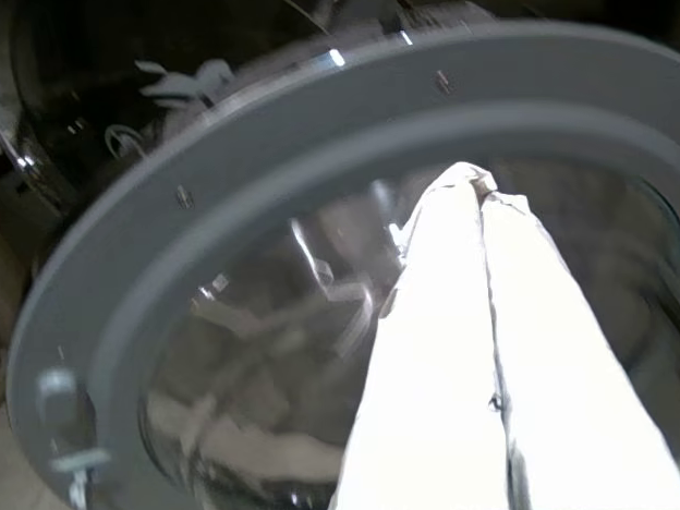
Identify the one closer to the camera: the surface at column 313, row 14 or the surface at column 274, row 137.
the surface at column 274, row 137
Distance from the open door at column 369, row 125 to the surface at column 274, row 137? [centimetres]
4.3 centimeters
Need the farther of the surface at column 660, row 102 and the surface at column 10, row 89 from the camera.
the surface at column 10, row 89
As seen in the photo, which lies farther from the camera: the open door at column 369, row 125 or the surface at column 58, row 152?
the surface at column 58, row 152
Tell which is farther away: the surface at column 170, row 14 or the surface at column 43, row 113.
the surface at column 43, row 113
